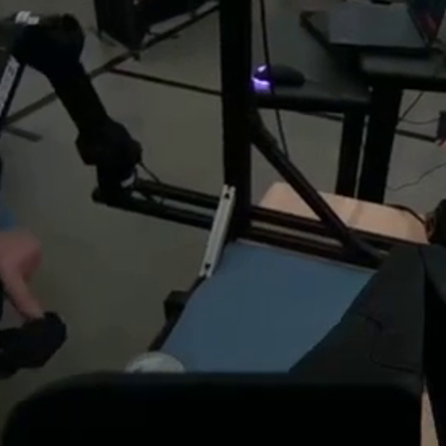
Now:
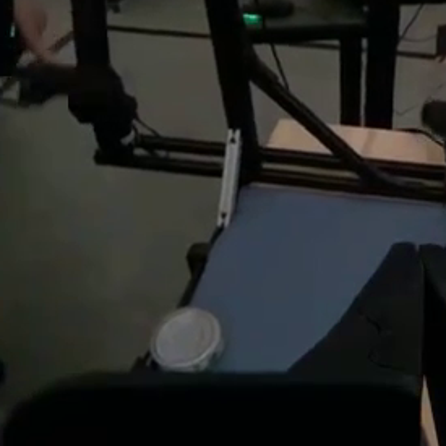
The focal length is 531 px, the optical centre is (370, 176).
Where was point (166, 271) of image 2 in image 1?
[140, 318]
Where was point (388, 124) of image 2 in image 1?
[379, 198]
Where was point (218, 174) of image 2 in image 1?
[207, 226]
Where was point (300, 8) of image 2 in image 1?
[310, 81]
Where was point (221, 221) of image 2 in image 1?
[203, 271]
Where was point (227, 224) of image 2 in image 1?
[210, 275]
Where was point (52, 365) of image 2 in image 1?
[7, 402]
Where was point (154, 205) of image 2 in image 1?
[140, 250]
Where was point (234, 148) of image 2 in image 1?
[227, 203]
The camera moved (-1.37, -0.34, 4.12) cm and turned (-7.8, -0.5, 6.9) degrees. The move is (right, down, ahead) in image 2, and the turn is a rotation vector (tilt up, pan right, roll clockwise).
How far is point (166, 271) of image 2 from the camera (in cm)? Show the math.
Match in image 1: (140, 318)
Lens distortion: small
With the camera's turn undone = (140, 318) rotated by (7.8, 0.5, -6.9) degrees = (166, 268)
Shift in y = 268 − 271 = -3 px, too small to triangulate
Estimated depth ≈ 179.9 cm
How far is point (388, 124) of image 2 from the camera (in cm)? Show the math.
Match in image 1: (379, 198)
Lens distortion: small
With the camera's turn undone = (379, 198) rotated by (7.8, 0.5, -6.9) degrees = (382, 124)
Shift in x = 382 − 388 = -6 px, too small to triangulate
Estimated depth ≈ 146.9 cm
